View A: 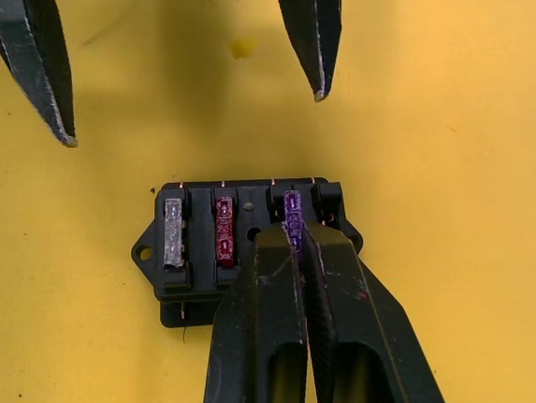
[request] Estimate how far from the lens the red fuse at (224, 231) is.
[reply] 120 millimeters
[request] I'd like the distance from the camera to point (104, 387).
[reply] 116 millimeters
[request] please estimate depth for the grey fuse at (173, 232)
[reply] 116 millimeters
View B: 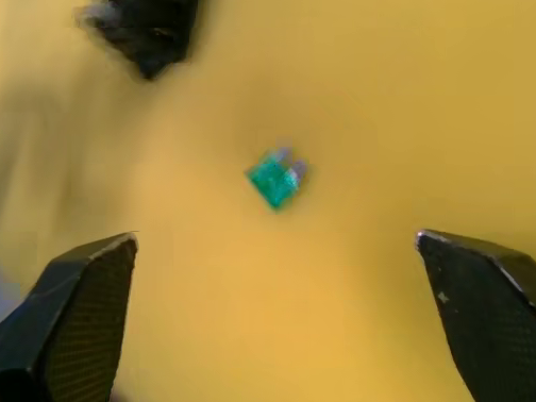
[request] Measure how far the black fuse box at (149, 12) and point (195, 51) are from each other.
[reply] 27 millimeters
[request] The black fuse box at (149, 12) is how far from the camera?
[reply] 167 millimeters
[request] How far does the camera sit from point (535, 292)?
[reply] 68 millimeters
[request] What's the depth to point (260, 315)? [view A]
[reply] 62 millimeters
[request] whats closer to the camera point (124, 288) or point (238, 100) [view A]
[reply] Point (124, 288)
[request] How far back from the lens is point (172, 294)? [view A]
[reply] 114 millimeters
